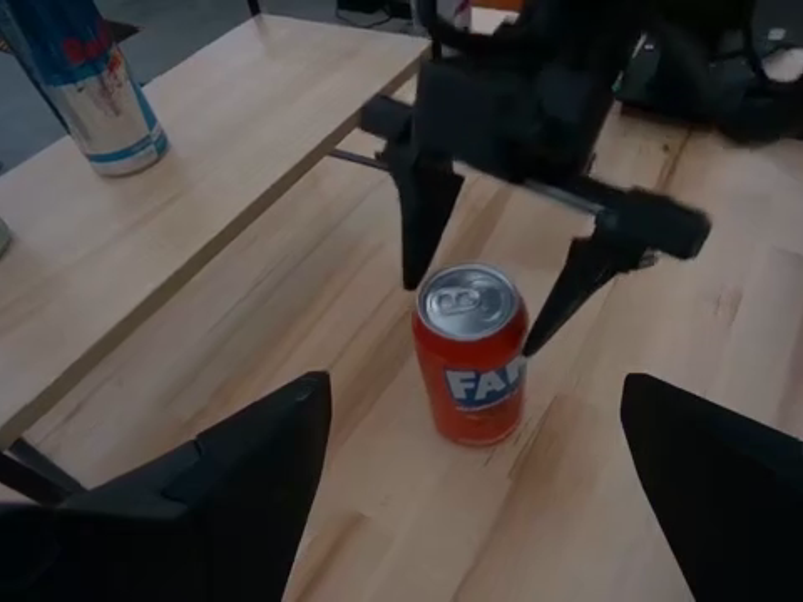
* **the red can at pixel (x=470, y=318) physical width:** 5.5 cm.
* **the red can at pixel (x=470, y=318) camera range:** 28.2 cm.
